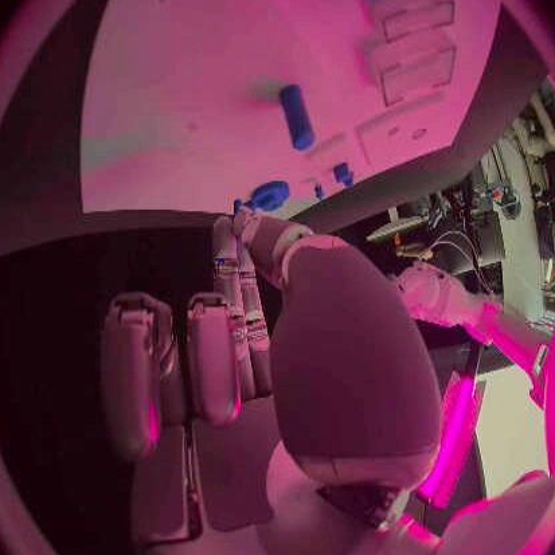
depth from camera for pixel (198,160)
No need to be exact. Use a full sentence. Measured from the camera, pixel (198,160) is 16 cm away.
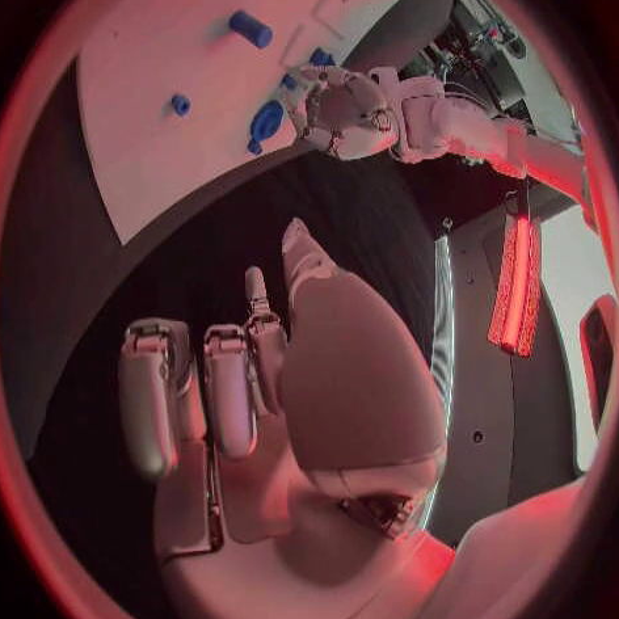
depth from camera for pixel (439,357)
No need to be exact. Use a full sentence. Measured from the camera, pixel (439,357) is 166 cm away.
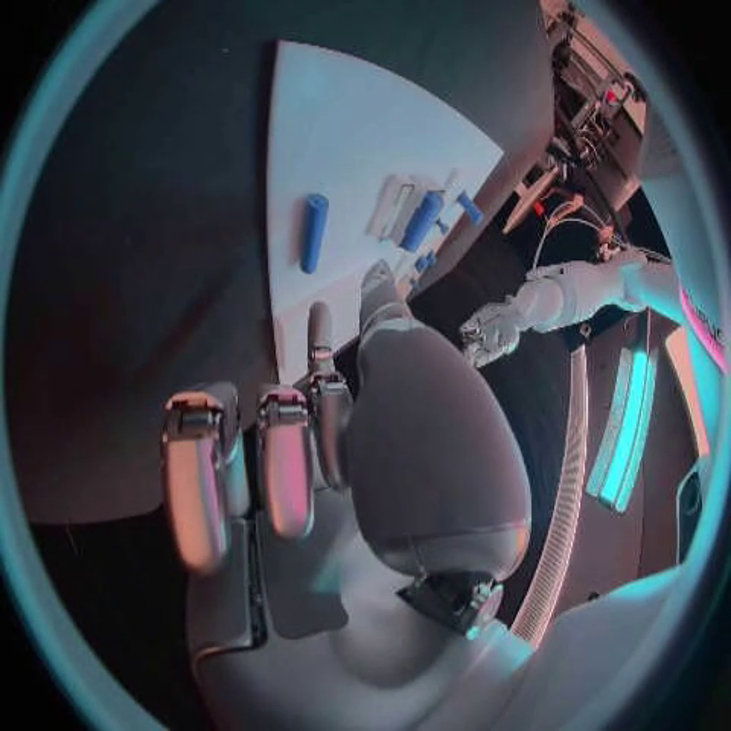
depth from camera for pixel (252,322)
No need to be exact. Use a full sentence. Measured from the camera, pixel (252,322) is 17 cm away.
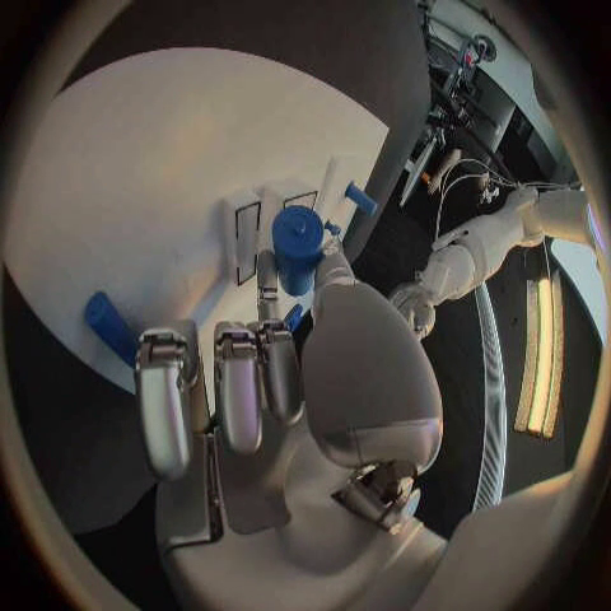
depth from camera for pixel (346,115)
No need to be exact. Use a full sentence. Measured from the camera, pixel (346,115) is 12 cm away.
